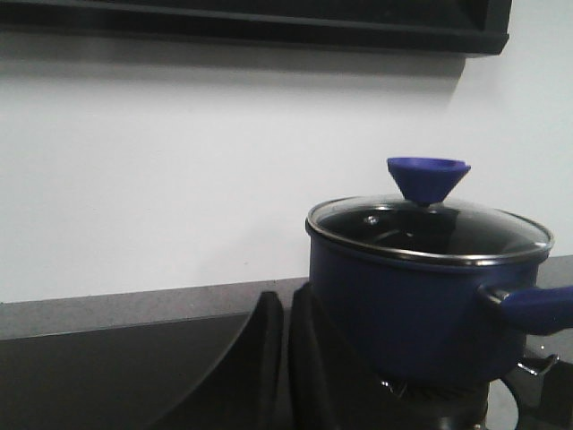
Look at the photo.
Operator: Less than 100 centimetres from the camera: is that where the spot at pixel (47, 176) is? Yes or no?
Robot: yes
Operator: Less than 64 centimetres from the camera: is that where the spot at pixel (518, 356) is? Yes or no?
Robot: yes
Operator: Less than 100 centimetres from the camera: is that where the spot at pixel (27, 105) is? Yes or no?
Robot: yes
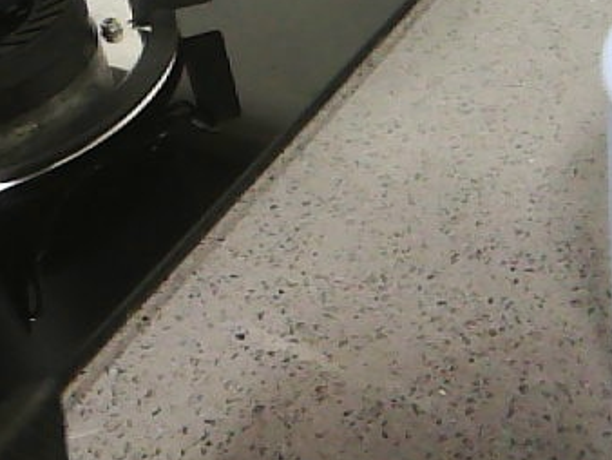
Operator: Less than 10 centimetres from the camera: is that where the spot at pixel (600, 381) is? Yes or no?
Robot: no
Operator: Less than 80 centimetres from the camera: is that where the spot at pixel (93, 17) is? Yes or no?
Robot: yes
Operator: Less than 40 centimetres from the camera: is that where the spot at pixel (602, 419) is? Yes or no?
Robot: yes
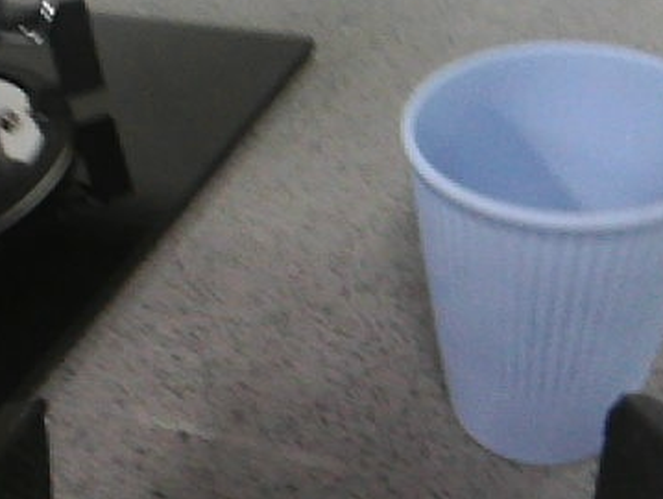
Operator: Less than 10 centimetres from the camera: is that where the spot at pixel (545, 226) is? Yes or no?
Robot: no
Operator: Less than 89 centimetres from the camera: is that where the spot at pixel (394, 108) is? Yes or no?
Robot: yes
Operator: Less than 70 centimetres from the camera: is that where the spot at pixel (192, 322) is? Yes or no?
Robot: yes
